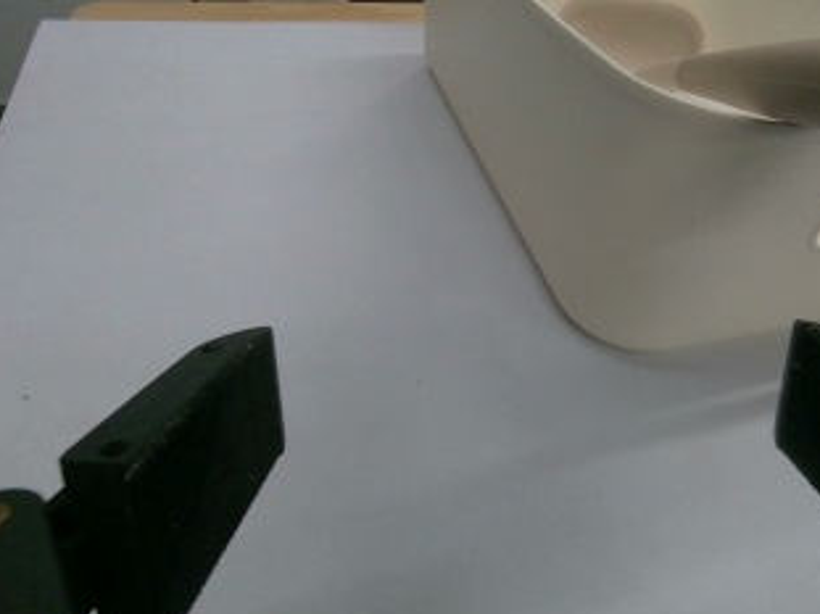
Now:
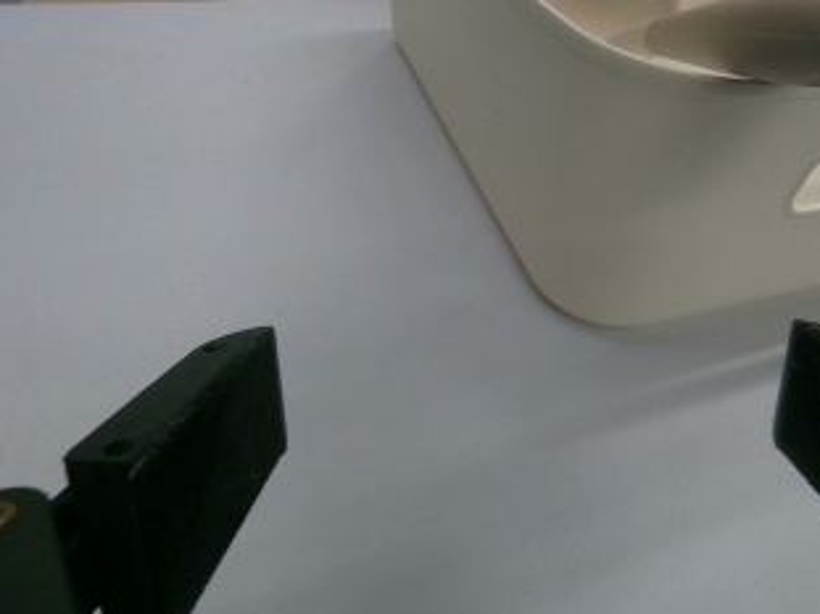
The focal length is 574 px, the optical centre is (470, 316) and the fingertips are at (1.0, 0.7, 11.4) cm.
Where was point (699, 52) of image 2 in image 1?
[731, 92]
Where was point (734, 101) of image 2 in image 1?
[764, 140]
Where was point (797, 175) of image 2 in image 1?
out of view
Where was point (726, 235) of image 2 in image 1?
[750, 266]
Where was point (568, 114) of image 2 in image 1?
[601, 144]
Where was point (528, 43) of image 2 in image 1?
[565, 75]
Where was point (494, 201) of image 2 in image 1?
[520, 223]
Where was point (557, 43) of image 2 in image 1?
[594, 77]
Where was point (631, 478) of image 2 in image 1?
[649, 500]
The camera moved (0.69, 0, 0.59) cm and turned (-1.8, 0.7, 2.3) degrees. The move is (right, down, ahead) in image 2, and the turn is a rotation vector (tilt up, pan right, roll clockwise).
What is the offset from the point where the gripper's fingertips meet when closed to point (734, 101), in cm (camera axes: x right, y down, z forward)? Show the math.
Same point in image 1: (764, 140)
Lens distortion: small
Corrected for the turn = (764, 140) rotated by (1.8, -0.7, -2.3) degrees = (751, 110)
Disparity in x = 751 − 734 = 17 px
Pixels from centre = 751 − 470 = 281 px
Depth = (focal length × move right − pixels from centre × move ahead) / disparity = (574 × 0.69 − 281 × 0.59) / 17 = (396.06 − 165.79) / 17 = 230.27 / 17 = 13.5 cm
Right of the camera = (x − centre x) × depth / focal length = (734 − 470) × 13.5 / 574 = 6.2 cm
Down from the camera = (y − centre y) × depth / focal length = (101 − 316) × 13.5 / 574 = -5.1 cm
From the fingertips = (right, down, depth) − fingertips = (6.2, -5.1, 13.5) − (1.0, 0.7, 11.4) = (5.2, -5.8, 2.1) cm
Between the fingers? no
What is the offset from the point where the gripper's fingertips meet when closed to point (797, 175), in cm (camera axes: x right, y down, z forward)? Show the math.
Same point in image 1: out of view, so can't triangulate
Depth ≈ 15.2 cm
Right of the camera ≈ 8.8 cm
Down from the camera ≈ -3.8 cm
From the fingertips = (right, down, depth) − fingertips = (8.8, -3.8, 15.2) − (1.0, 0.7, 11.4) = (7.8, -4.5, 3.8) cm
Between the fingers? no
